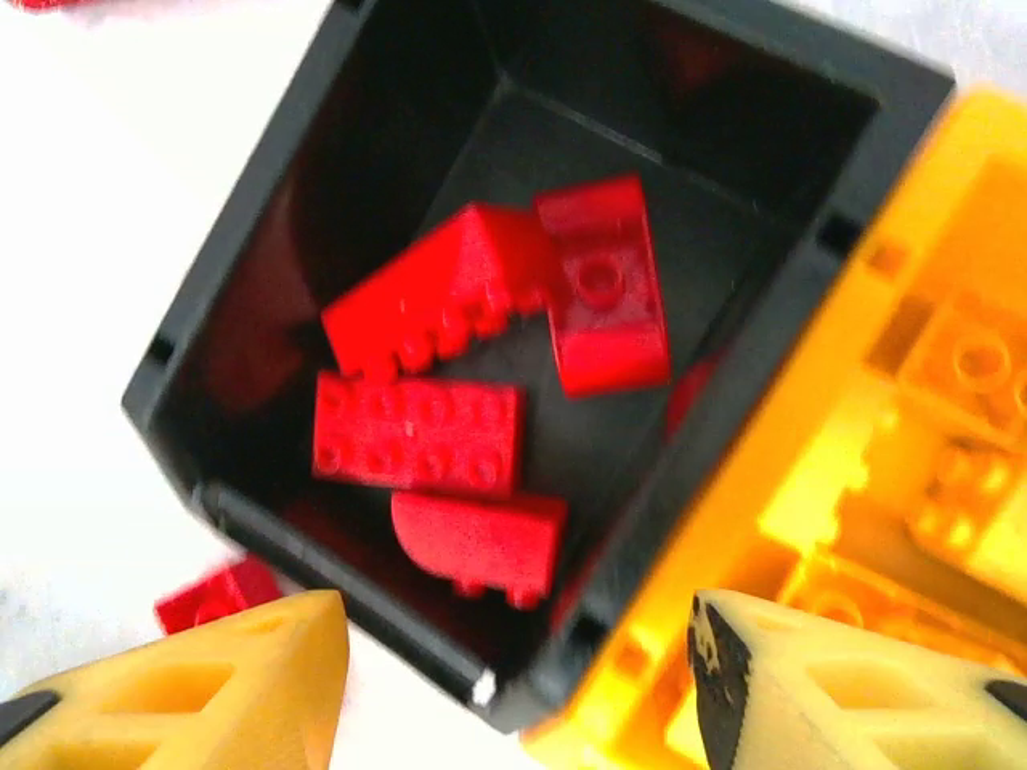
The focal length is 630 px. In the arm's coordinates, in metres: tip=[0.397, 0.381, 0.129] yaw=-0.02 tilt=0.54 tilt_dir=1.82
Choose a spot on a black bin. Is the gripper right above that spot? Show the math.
Black bin: at (241, 321)
Where the gripper would land: (560, 534)
Gap right in the image ~ -0.074 m
Gap up in the image ~ 0.056 m
Image right, in the arm's axes = (cos(yaw), sin(yaw)) = (cos(-0.02), sin(-0.02)) = (1.000, -0.020)
Image up, in the arm's axes = (-sin(yaw), cos(yaw)) = (0.020, 1.000)
Move = gap right * image right + gap up * image up = -0.074 * (1.000, -0.020) + 0.056 * (0.020, 1.000) = (-0.073, 0.057) m
Target = tip + move = (0.397, 0.381) + (-0.073, 0.057) = (0.324, 0.438) m
Distance to move = sqrt((-0.073)**2 + 0.057**2) = 0.093 m
Lined up (within 0.02 m)? 0.093 >= 0.02, so no
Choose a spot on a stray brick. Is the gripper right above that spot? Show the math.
Stray brick: at (217, 597)
Where the gripper would land: (560, 534)
Gap right in the image ~ -0.114 m
Gap up in the image ~ -0.025 m
Image right, in the arm's axes = (cos(yaw), sin(yaw)) = (cos(-0.02), sin(-0.02)) = (1.000, -0.020)
Image up, in the arm's axes = (-sin(yaw), cos(yaw)) = (0.020, 1.000)
Move = gap right * image right + gap up * image up = -0.114 * (1.000, -0.020) + (-0.025) * (0.020, 1.000) = (-0.115, -0.023) m
Target = tip + move = (0.397, 0.381) + (-0.115, -0.023) = (0.282, 0.358) m
Distance to move = sqrt((-0.115)**2 + (-0.023)**2) = 0.117 m
Lined up (within 0.02 m)? 0.117 >= 0.02, so no
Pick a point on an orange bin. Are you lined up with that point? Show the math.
Orange bin: at (915, 401)
Where the gripper would land: (560, 534)
Gap right in the image ~ 0.092 m
Gap up in the image ~ 0.035 m
Image right, in the arm's axes = (cos(yaw), sin(yaw)) = (cos(-0.02), sin(-0.02)) = (1.000, -0.020)
Image up, in the arm's axes = (-sin(yaw), cos(yaw)) = (0.020, 1.000)
Move = gap right * image right + gap up * image up = 0.092 * (1.000, -0.020) + 0.035 * (0.020, 1.000) = (0.093, 0.033) m
Target = tip + move = (0.397, 0.381) + (0.093, 0.033) = (0.490, 0.414) m
Distance to move = sqrt(0.093**2 + 0.033**2) = 0.099 m
Lined up (within 0.02 m)? 0.099 >= 0.02, so no
